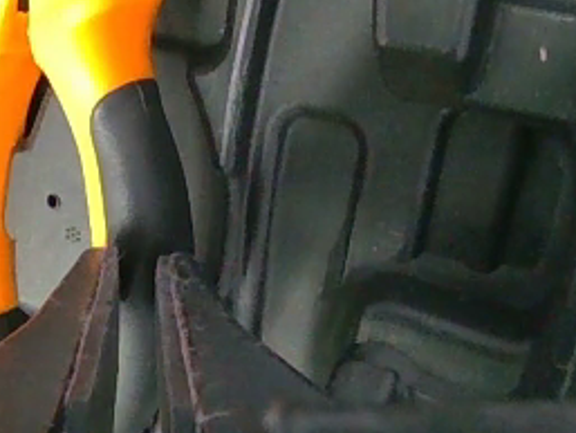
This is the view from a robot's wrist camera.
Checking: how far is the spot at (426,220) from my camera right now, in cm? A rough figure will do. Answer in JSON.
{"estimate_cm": 15}

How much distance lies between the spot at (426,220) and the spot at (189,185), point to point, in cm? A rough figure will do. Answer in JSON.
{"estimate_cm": 4}

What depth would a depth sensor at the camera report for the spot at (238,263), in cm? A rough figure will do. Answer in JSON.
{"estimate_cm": 17}

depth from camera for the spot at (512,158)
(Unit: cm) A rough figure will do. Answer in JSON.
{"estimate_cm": 15}

